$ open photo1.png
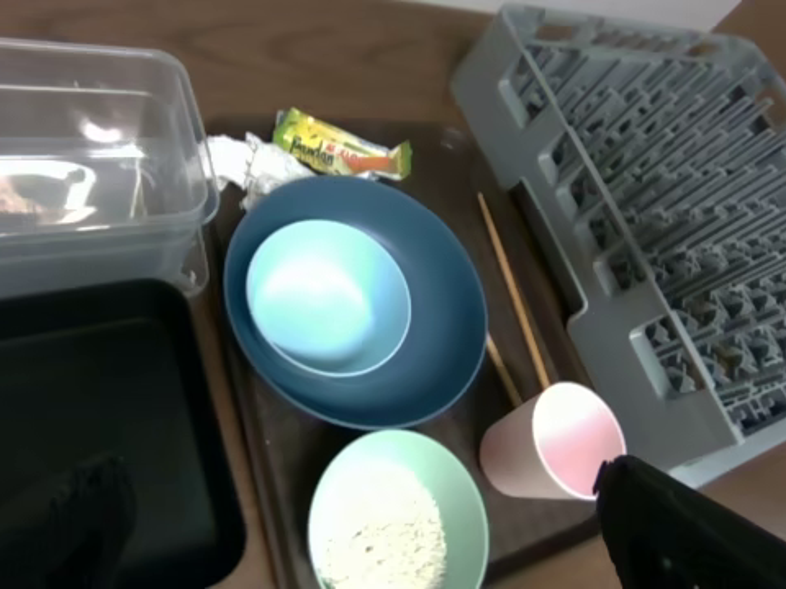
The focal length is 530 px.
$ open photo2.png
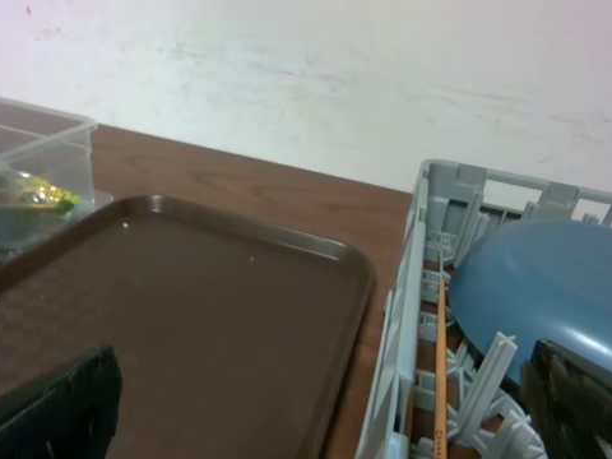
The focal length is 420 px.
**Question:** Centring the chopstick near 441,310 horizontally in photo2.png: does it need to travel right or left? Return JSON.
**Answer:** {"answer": "left"}

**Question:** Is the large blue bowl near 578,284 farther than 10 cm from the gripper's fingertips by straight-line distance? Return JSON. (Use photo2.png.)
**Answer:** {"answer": true}

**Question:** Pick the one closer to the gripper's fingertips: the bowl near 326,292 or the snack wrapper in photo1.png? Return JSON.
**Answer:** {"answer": "bowl"}

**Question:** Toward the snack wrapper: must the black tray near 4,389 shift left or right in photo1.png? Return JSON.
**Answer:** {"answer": "right"}

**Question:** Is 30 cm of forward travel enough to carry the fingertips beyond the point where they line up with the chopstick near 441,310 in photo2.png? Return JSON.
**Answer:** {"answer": true}

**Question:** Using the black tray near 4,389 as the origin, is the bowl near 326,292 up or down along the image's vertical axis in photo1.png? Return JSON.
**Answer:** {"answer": "up"}

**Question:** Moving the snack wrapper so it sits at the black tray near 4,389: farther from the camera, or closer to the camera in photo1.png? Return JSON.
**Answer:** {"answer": "closer"}

